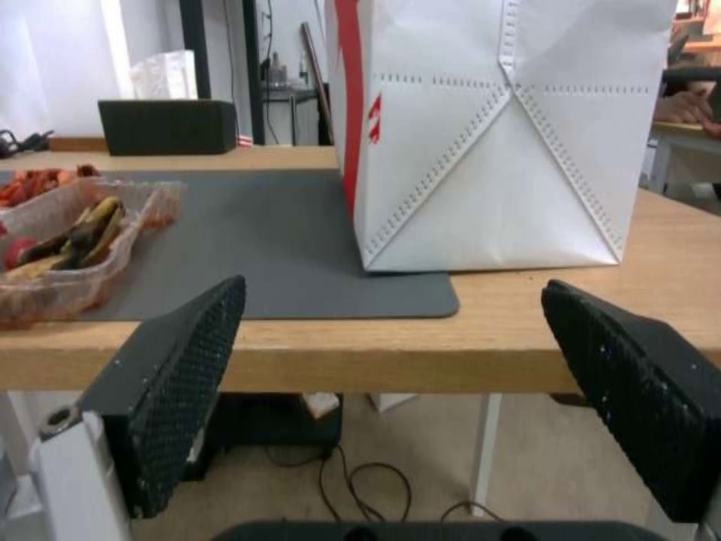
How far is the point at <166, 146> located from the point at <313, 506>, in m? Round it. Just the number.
0.79
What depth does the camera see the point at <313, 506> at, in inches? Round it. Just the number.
40
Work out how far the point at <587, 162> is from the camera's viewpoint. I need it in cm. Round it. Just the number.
25
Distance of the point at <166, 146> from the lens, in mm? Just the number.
694
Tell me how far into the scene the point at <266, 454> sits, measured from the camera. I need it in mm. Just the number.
1163
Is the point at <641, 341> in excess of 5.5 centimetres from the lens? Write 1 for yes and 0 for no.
1
